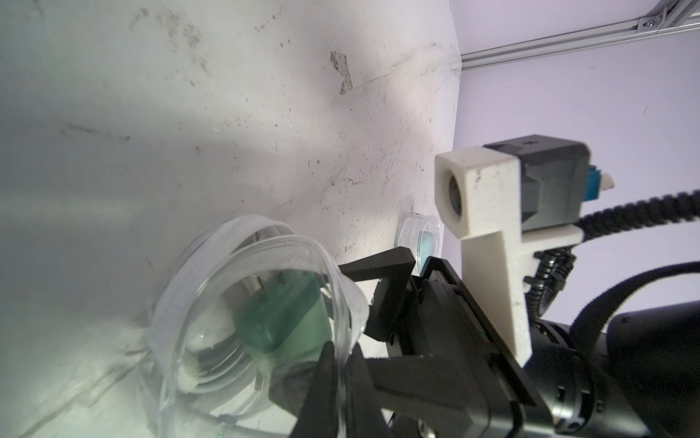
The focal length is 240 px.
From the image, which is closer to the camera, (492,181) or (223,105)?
(492,181)

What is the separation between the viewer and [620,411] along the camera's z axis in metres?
0.116

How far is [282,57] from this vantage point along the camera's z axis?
0.143 m

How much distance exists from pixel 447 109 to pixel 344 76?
452 millimetres

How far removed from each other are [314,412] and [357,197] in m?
0.187

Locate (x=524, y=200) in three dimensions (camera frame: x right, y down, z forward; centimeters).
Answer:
(6.6, -0.5, 9.0)

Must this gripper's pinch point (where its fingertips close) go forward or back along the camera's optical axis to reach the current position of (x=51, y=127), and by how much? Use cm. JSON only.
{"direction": "back", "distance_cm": 2.3}

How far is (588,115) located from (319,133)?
74.5cm

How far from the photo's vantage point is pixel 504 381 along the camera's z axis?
103 millimetres

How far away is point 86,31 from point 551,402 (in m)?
0.234

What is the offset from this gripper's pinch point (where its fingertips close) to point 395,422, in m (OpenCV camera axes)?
(0.023, 0.037, 0.016)

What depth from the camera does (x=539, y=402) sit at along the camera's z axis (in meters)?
0.093

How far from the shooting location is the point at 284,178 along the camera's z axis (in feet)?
0.502

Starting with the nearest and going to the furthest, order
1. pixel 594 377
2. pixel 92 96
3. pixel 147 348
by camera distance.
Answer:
pixel 92 96 → pixel 147 348 → pixel 594 377

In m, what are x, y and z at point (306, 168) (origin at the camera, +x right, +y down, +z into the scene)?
(-0.026, -0.030, 0.170)

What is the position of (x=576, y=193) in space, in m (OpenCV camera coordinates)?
(0.084, -0.008, 0.089)

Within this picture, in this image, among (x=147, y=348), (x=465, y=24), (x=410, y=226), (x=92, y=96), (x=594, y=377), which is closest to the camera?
(x=92, y=96)

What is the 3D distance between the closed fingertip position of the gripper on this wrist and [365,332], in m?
0.085

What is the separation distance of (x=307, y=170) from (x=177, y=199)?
84 mm

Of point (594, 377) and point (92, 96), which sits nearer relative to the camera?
point (92, 96)

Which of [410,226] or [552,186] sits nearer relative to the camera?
[552,186]

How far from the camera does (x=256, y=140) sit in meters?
0.133

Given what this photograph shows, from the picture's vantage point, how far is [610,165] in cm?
57.1

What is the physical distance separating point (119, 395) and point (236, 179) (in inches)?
3.63

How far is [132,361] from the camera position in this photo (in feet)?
0.314

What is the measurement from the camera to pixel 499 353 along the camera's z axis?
111mm

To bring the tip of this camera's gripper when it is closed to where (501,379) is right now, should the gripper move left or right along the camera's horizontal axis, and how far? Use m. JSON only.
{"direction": "right", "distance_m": 0.066}
